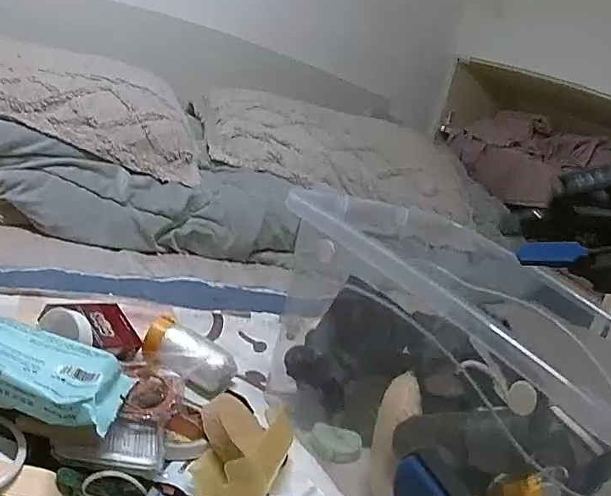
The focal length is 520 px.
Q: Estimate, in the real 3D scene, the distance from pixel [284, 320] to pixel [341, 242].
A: 13 centimeters.
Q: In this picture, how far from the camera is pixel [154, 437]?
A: 31 centimeters.
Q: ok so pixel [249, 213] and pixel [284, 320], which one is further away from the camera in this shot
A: Pixel [249, 213].
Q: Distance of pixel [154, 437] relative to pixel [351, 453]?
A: 18 centimeters.
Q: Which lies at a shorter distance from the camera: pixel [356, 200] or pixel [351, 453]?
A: Pixel [351, 453].
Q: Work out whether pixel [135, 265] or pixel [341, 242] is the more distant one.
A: Pixel [135, 265].
